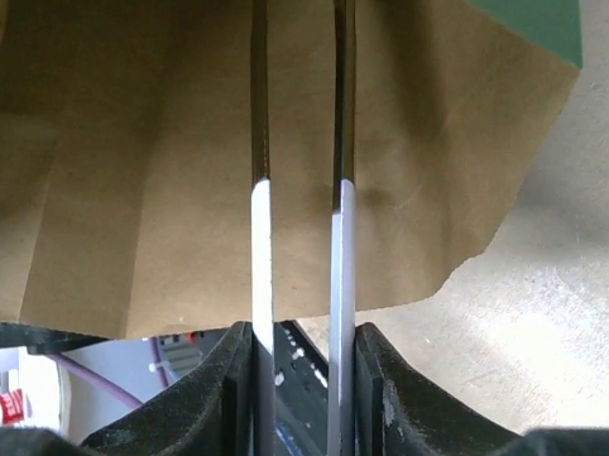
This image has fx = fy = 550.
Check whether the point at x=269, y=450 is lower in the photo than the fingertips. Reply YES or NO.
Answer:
YES
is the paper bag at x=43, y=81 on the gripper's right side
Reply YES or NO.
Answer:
NO
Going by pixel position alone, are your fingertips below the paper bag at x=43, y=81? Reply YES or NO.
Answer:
YES
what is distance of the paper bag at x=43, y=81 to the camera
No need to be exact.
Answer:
181 mm
